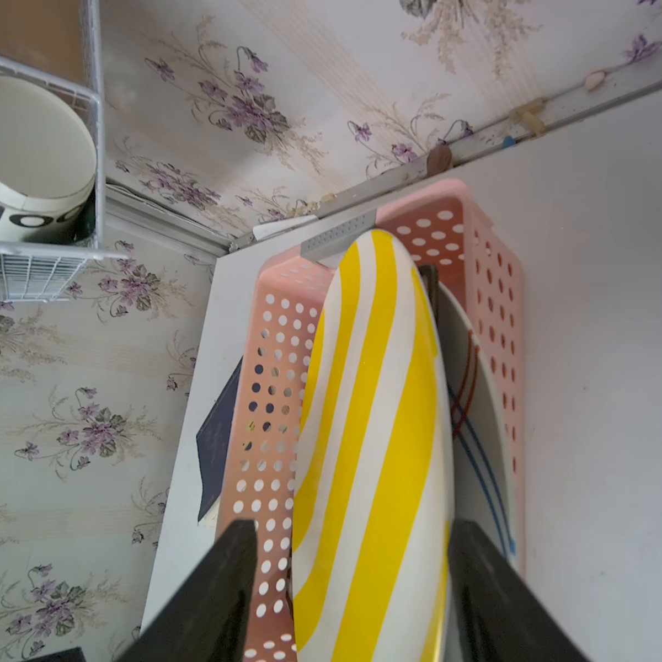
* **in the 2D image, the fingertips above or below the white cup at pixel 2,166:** below
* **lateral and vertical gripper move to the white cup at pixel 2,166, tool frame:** 17.3 centimeters to the left, 7.3 centimeters up
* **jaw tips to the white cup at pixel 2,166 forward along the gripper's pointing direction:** 13.5 centimeters
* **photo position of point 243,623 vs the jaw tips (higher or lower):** lower
